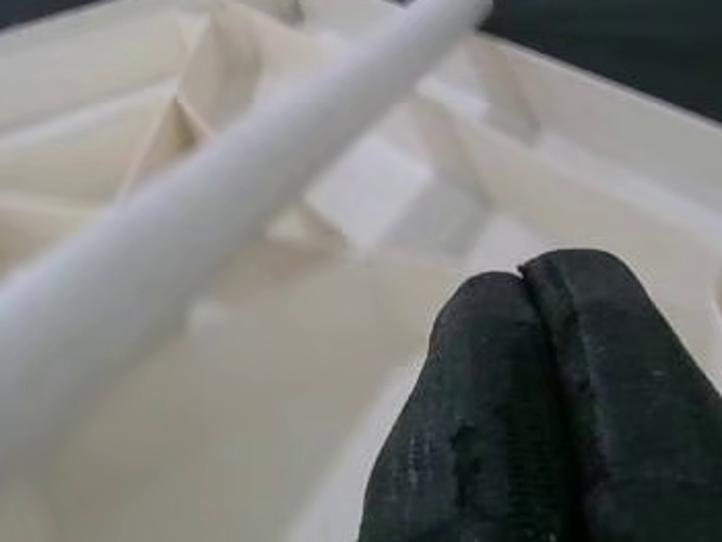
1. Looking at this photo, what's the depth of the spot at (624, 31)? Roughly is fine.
0.42 metres.
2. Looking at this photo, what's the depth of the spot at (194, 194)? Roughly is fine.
0.22 metres.
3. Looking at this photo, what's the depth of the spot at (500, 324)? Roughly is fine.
0.08 metres.
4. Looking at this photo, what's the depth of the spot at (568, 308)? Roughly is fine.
0.08 metres.
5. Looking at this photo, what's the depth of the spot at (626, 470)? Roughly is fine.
0.06 metres.
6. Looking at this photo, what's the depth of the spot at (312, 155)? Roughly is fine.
0.26 metres.
